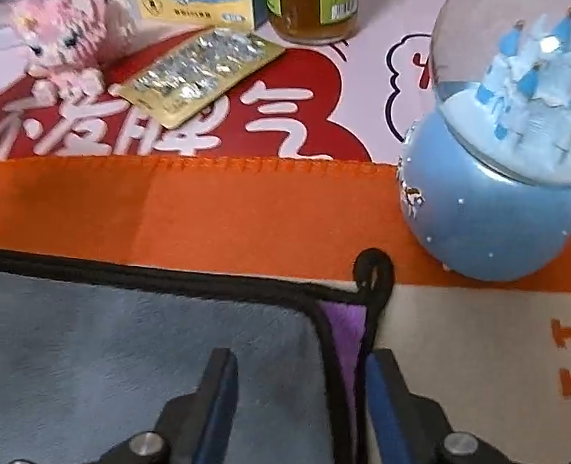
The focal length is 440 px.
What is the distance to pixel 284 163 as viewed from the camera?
26.1 cm

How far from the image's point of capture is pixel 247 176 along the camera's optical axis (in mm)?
256

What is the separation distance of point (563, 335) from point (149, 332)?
0.213 m

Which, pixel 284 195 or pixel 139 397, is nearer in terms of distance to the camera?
pixel 139 397

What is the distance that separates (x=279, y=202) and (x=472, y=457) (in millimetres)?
190

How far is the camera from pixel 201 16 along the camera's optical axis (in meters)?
0.345

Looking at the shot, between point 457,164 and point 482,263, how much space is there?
5.1 centimetres

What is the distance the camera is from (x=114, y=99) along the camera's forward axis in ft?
1.003

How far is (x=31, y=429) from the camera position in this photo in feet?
0.564

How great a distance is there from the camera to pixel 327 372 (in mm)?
173

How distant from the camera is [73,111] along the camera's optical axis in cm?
30.2

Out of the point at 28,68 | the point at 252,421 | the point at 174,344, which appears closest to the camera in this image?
the point at 252,421

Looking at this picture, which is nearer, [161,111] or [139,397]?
[139,397]

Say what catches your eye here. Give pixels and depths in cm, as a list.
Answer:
- snow globe (522, 141): 15.9 cm

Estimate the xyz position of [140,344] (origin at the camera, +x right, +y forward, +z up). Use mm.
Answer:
(-69, 193, -53)

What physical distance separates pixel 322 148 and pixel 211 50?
5.12 inches

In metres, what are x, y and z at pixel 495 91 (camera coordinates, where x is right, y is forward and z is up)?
(0.087, 0.160, 0.059)

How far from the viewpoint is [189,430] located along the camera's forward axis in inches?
3.21
